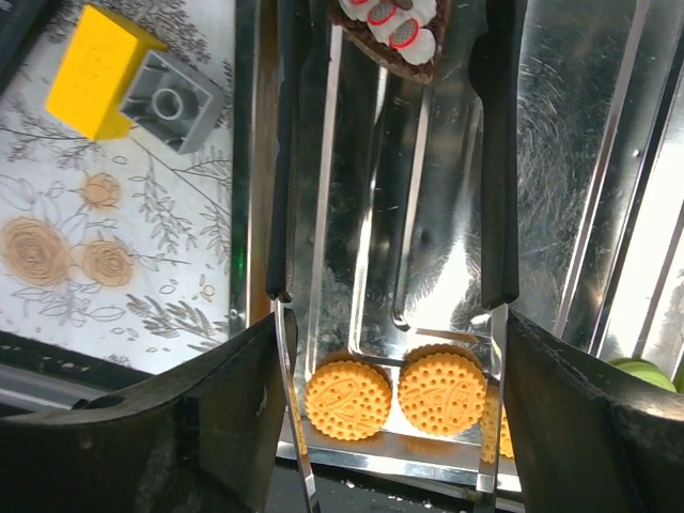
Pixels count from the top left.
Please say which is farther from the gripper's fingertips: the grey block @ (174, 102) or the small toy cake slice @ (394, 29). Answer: the grey block
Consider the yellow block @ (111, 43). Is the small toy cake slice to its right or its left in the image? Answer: right
